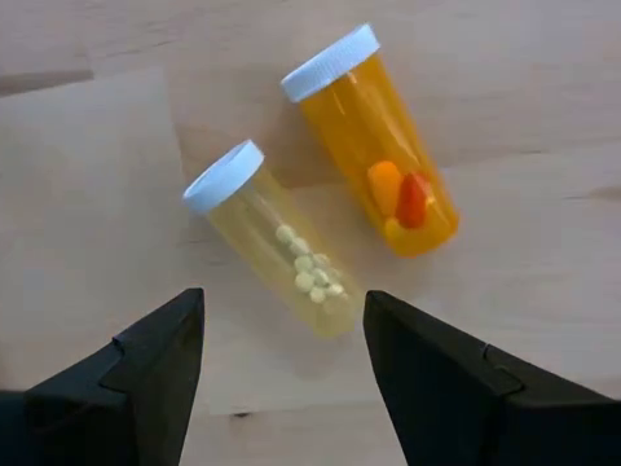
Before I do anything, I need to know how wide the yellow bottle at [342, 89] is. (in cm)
roughly 2.5 centimeters
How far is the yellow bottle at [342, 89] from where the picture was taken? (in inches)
That's 4.7 inches.
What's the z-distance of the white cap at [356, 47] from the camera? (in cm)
It's 11.6 centimeters away.
